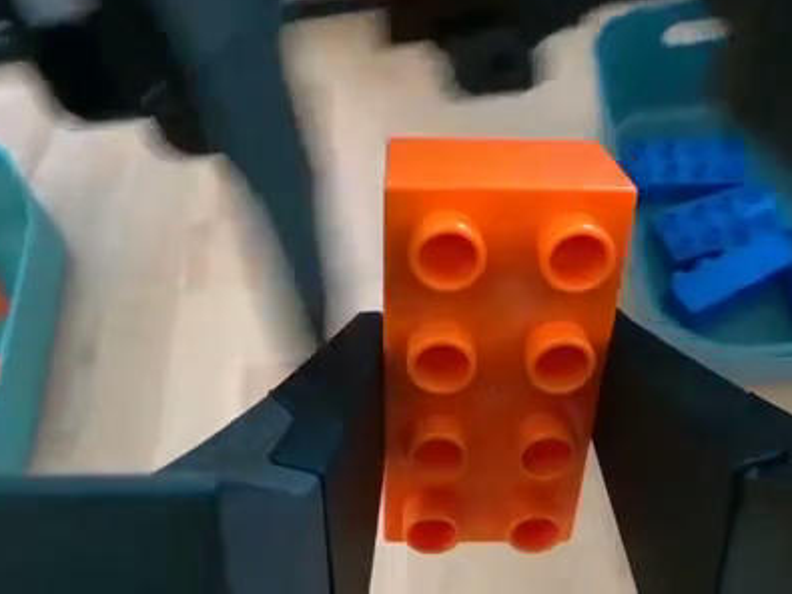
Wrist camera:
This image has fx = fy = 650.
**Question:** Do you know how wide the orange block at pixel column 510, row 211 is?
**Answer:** The breadth of the orange block at pixel column 510, row 211 is about 31 millimeters.

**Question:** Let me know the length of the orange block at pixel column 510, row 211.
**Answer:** The span of the orange block at pixel column 510, row 211 along its longest direction is 62 millimeters.

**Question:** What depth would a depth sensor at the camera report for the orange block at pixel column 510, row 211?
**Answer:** From the lens, the orange block at pixel column 510, row 211 is about 80 millimeters away.

